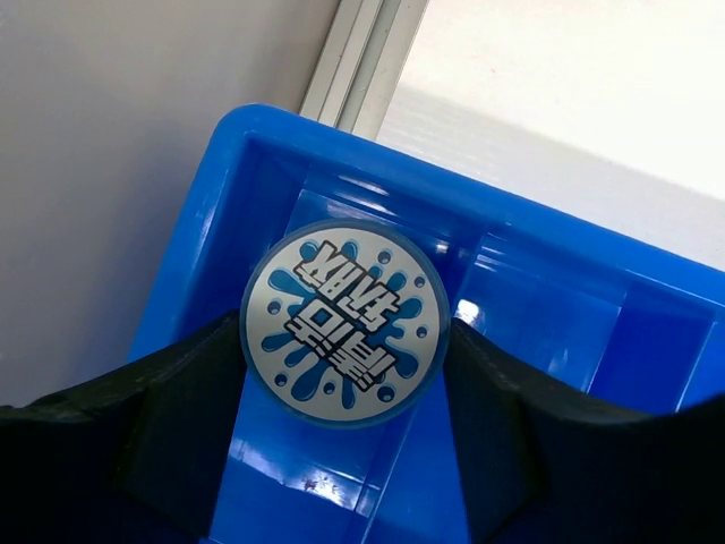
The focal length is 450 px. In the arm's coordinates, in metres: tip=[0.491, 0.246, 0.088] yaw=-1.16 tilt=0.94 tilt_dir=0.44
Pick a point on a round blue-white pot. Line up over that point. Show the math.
Round blue-white pot: pixel (346, 323)
Where the gripper would land: (344, 325)
Error right in the picture ≈ 0.003 m
Error up in the picture ≈ 0.002 m
Picture right, in the arm's axes = (cos(yaw), sin(yaw)) = (cos(-1.16), sin(-1.16)) = (0.399, -0.917)
Picture up, in the arm's axes = (-sin(yaw), cos(yaw)) = (0.917, 0.399)
Move = error right × picture right + error up × picture up = 0.003 × (0.399, -0.917) + 0.002 × (0.917, 0.399) = (0.003, -0.002) m
Target = tip + move = (0.491, 0.246) + (0.003, -0.002) = (0.494, 0.244) m
Length of the move = √(0.003² + (-0.002)²) = 0.004 m
Lined up before moving (within 0.02 m)? 0.004 < 0.02, so yes
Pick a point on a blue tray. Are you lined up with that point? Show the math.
Blue tray: pixel (544, 306)
Where the gripper would land: (344, 325)
Error right in the picture ≈ 0.088 m
Error up in the picture ≈ 0.006 m
Picture right, in the arm's axes = (cos(yaw), sin(yaw)) = (cos(-1.16), sin(-1.16)) = (0.399, -0.917)
Picture up, in the arm's axes = (-sin(yaw), cos(yaw)) = (0.917, 0.399)
Move = error right × picture right + error up × picture up = 0.088 × (0.399, -0.917) + 0.006 × (0.917, 0.399) = (0.041, -0.078) m
Target = tip + move = (0.491, 0.246) + (0.041, -0.078) = (0.532, 0.168) m
Length of the move = √(0.041² + (-0.078)²) = 0.088 m
Lined up (within 0.02 m)? 0.088 ≥ 0.02, so no
